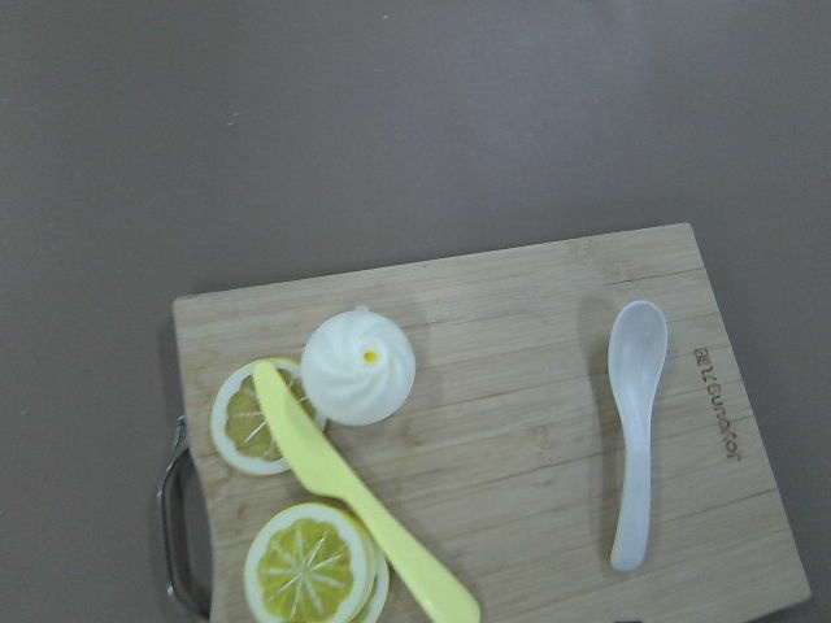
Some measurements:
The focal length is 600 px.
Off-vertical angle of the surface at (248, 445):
88 degrees
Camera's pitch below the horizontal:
70 degrees
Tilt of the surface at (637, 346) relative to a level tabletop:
6 degrees
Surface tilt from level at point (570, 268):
1 degree
